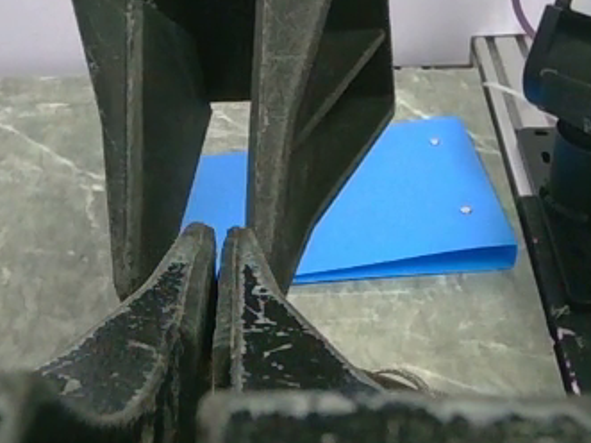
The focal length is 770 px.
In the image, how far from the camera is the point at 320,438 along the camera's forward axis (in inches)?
1.32

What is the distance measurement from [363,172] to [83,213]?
21.5 centimetres

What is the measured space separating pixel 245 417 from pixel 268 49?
13.2cm

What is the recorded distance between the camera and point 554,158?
525 mm

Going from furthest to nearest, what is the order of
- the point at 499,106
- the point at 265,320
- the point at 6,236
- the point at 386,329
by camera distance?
the point at 499,106, the point at 6,236, the point at 386,329, the point at 265,320

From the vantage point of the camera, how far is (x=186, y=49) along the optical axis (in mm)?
198

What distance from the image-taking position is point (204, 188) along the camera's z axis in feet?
1.947

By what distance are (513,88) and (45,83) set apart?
0.454 meters

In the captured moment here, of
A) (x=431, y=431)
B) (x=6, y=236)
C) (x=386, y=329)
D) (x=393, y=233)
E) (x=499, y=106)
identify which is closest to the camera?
(x=431, y=431)

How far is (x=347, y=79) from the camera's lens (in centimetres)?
18.4

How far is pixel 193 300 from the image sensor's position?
0.104m

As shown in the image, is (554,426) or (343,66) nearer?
(554,426)

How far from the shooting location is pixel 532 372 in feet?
1.468

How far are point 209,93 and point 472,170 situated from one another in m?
0.384

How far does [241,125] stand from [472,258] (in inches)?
10.06

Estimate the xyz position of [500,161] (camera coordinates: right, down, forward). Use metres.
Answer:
(0.161, -0.048, 0.614)

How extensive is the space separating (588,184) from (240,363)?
0.471 meters

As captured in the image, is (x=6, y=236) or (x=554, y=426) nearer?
(x=554, y=426)

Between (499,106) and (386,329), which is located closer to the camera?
(386,329)

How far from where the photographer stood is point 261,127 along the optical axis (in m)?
0.159

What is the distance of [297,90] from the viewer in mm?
159

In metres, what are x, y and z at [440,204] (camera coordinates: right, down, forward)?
(0.099, -0.013, 0.540)

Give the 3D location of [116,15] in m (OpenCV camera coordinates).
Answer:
(-0.040, -0.046, 0.166)
